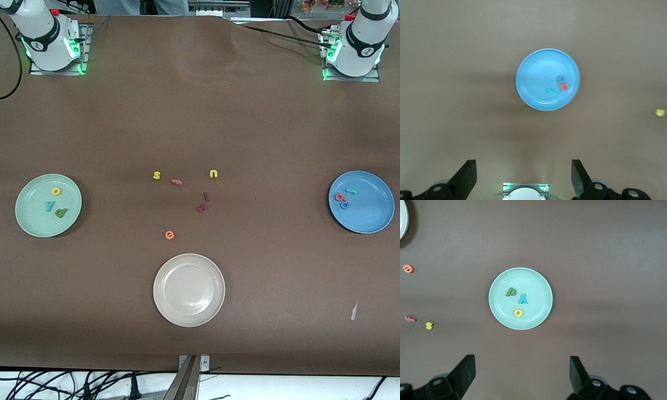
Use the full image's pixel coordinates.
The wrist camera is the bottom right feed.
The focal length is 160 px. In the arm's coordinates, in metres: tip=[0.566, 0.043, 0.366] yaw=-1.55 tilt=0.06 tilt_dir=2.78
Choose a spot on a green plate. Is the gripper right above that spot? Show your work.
Green plate: at (533, 281)
Where the gripper would land: (532, 299)
Gap right in the image ≈ 0.004 m
Gap up in the image ≈ 0.059 m
Image right, in the arm's axes = (cos(yaw), sin(yaw)) = (cos(-1.55), sin(-1.55)) = (0.021, -1.000)
Image up, in the arm's axes = (-sin(yaw), cos(yaw)) = (1.000, 0.021)
Move = gap right × image right + gap up × image up = 0.004 × (0.021, -1.000) + 0.059 × (1.000, 0.021) = (0.059, -0.003) m
Goal = tip + move = (0.566, 0.043) + (0.059, -0.003) = (0.625, 0.040) m
Distance to move = √(0.059² + (-0.003)²) = 0.059 m
Lined up (within 0.02 m)? 0.059 ≥ 0.02, so no
